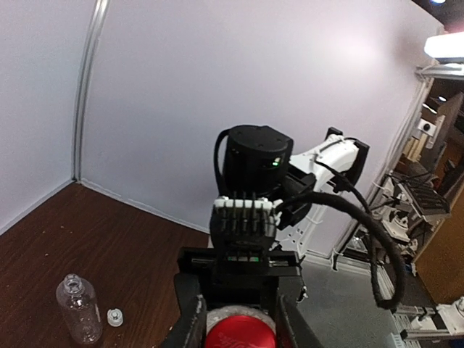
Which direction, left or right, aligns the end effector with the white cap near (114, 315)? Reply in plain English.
The answer is left.

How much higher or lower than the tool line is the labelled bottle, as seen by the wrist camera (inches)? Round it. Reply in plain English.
8 in down in the tool frame.

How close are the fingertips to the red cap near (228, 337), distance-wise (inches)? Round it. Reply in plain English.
About 1 in.

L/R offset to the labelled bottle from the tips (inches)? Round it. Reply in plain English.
For the labelled bottle: 10 in to the left.

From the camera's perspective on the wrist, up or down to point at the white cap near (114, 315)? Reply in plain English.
Head down to aim at the white cap near (114, 315).

